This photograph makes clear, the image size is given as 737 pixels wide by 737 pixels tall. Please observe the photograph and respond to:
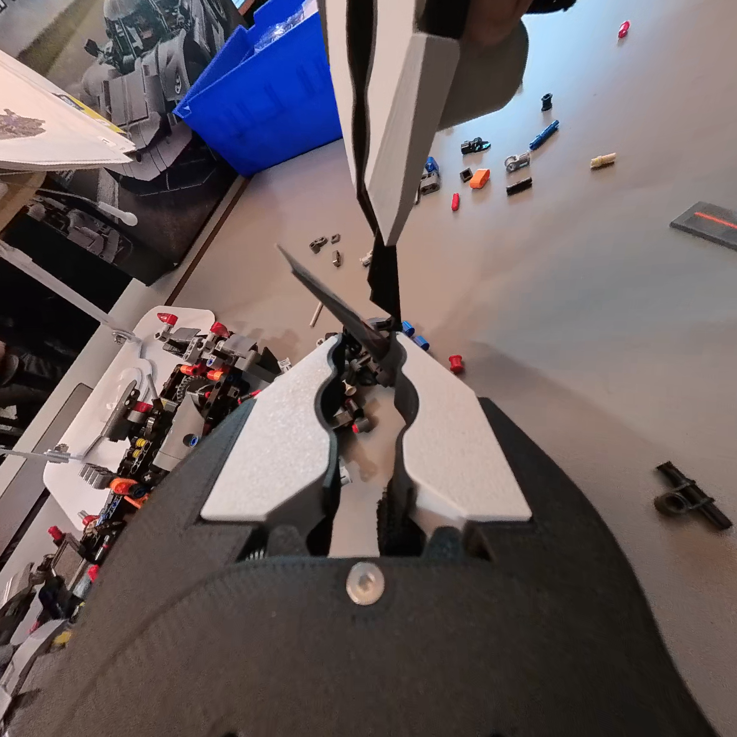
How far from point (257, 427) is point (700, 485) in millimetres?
159

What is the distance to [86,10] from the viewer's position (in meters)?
0.33

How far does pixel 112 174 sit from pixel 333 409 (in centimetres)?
45.7

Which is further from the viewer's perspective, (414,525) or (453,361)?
(453,361)

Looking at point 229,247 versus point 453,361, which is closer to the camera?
point 453,361

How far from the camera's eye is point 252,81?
0.33 meters

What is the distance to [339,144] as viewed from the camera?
0.37 metres

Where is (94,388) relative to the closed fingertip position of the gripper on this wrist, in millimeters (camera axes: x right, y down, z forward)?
(-342, 41, 235)

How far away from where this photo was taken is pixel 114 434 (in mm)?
236

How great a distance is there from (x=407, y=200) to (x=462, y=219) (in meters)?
0.13

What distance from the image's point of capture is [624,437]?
131 millimetres

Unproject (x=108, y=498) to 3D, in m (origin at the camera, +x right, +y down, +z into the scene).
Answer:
(-0.212, 0.106, 0.253)

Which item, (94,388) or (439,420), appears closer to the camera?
(439,420)

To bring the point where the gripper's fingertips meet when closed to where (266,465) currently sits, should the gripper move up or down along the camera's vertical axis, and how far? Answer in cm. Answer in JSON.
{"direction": "down", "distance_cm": 3.8}

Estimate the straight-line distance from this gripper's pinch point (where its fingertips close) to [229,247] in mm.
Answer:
322

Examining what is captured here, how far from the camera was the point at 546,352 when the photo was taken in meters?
0.16

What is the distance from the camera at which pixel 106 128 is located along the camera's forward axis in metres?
0.27

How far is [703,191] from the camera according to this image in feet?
0.52

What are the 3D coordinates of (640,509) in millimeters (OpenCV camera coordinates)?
(105, 54, 119)

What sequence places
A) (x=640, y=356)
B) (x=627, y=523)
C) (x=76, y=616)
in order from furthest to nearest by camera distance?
(x=76, y=616), (x=640, y=356), (x=627, y=523)

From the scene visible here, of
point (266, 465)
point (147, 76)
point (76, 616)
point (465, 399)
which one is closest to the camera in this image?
point (266, 465)

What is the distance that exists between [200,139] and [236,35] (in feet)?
0.55

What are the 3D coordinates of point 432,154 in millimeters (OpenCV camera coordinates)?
(58, -193, 279)

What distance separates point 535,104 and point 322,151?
0.797 ft

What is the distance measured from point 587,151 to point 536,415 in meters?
0.18

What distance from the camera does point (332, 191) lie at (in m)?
0.33

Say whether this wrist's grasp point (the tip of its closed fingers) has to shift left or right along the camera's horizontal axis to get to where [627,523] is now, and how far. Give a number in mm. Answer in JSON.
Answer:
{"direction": "right", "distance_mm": 100}
